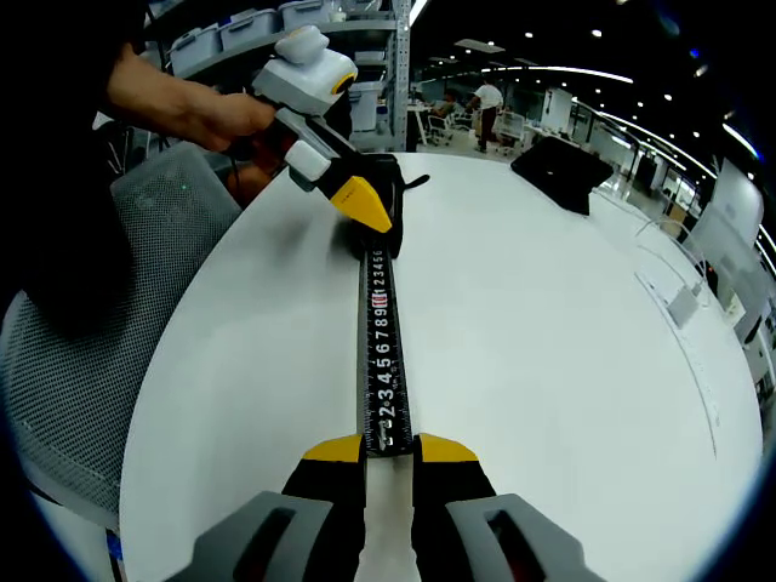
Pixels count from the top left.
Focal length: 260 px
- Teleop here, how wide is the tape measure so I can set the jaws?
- about 2.2 cm
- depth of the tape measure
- about 12.2 cm
